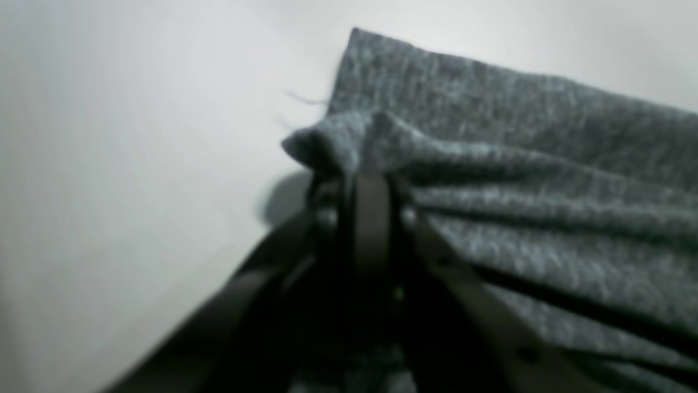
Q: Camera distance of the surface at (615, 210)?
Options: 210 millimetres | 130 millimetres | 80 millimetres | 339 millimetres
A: 130 millimetres
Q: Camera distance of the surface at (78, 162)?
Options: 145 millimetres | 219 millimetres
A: 145 millimetres
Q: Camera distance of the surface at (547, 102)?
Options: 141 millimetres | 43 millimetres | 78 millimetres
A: 141 millimetres
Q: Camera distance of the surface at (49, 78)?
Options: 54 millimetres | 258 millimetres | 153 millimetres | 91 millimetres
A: 153 millimetres
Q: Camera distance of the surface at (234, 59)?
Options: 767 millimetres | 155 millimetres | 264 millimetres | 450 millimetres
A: 155 millimetres
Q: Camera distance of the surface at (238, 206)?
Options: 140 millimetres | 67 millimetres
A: 140 millimetres
